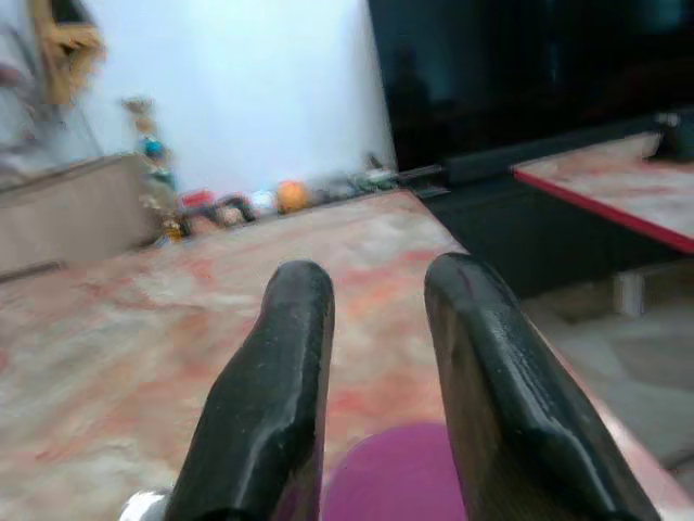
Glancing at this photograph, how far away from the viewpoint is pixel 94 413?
1.287 ft

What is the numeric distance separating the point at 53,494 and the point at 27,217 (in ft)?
2.770

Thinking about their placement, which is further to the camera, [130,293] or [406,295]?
[130,293]

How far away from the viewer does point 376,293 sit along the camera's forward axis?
496 mm

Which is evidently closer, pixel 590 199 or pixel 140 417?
pixel 140 417

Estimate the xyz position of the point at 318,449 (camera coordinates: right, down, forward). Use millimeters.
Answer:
(-5, 27, 64)

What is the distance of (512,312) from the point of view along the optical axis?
7.4 cm

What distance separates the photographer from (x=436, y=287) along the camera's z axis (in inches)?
3.67

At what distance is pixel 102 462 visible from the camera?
0.328 metres

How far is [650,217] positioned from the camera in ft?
1.710

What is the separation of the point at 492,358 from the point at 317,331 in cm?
2.8

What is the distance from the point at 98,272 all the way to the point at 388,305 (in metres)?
0.621

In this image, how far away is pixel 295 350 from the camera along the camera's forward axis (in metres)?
0.066

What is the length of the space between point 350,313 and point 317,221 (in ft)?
1.283

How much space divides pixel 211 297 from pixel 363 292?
214mm

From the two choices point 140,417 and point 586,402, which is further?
point 140,417

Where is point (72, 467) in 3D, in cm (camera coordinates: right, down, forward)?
(-20.9, 15.5, 33.0)

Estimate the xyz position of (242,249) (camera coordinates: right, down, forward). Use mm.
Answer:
(-189, -20, 772)

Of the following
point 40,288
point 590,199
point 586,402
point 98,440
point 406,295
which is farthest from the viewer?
point 40,288

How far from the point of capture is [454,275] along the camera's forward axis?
90mm

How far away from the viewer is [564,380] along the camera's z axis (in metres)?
0.063

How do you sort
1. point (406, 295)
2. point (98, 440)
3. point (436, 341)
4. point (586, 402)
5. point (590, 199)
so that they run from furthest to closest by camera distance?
point (590, 199) → point (406, 295) → point (98, 440) → point (436, 341) → point (586, 402)

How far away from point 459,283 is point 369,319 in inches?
14.38
